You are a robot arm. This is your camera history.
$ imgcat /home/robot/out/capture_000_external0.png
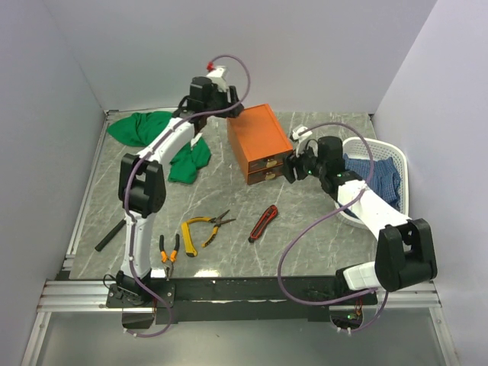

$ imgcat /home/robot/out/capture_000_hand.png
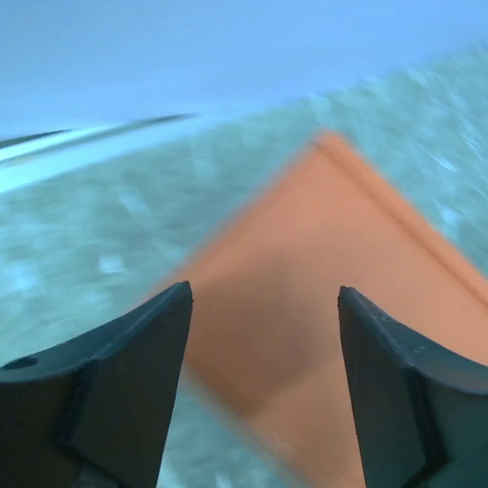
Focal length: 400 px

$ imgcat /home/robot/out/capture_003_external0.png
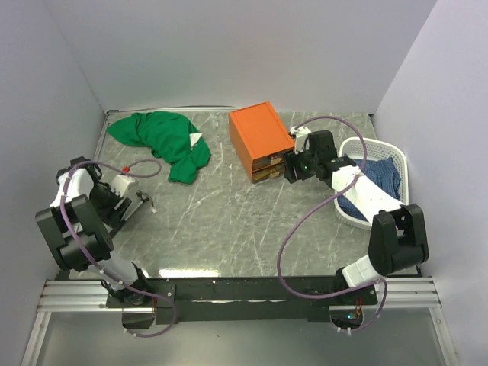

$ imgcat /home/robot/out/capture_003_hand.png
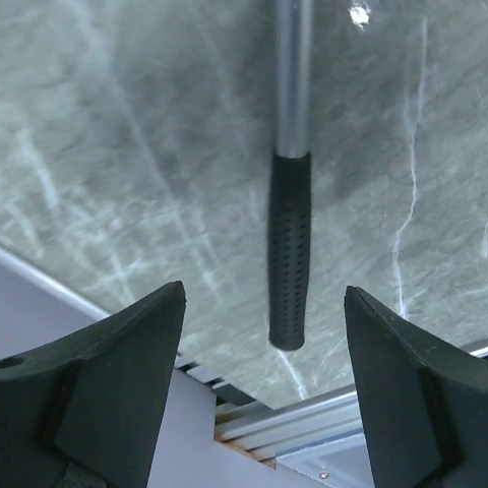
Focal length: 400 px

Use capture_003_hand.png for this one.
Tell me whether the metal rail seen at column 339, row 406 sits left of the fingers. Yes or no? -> No
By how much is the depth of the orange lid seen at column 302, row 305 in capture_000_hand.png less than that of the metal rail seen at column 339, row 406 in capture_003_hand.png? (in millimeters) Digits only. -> 105
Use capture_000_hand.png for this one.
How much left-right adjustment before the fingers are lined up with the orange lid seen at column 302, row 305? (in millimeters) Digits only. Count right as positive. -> 17
